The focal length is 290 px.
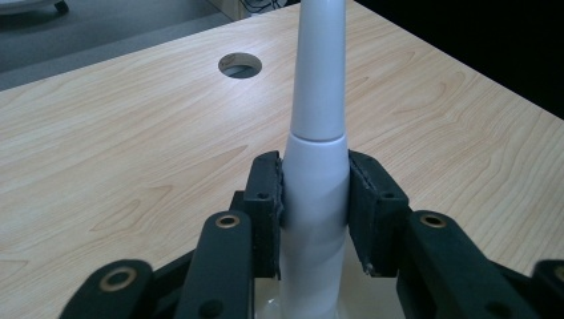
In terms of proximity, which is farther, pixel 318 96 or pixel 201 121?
pixel 201 121

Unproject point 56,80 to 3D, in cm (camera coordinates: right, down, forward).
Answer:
(-22.8, -8.0, 28.9)

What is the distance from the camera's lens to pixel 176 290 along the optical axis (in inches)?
2.60

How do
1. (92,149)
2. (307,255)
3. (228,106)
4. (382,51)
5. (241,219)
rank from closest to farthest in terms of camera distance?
(241,219), (307,255), (92,149), (228,106), (382,51)

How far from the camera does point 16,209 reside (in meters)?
0.206

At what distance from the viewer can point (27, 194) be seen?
214mm

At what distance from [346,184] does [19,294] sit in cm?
21.2

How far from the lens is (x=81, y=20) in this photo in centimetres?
142.2

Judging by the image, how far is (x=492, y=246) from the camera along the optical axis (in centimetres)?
22.2

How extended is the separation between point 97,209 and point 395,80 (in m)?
0.325

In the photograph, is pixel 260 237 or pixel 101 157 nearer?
pixel 260 237

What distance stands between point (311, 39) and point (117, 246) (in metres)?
0.192

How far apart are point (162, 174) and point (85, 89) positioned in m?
0.137

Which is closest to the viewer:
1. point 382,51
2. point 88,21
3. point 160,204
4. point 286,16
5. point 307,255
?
point 307,255

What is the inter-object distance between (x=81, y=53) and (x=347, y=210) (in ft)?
5.126

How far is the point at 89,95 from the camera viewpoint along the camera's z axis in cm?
28.1

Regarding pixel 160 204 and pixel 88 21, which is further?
pixel 88 21

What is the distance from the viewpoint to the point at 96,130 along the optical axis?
0.836ft

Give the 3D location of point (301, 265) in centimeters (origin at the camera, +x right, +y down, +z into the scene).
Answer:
(0.7, 3.9, 10.7)

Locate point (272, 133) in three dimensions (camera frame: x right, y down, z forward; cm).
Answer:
(-1.0, -2.5, 27.1)

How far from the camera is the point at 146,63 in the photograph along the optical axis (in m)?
0.318

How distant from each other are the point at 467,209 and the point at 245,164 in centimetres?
19.1

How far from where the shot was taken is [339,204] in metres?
0.095
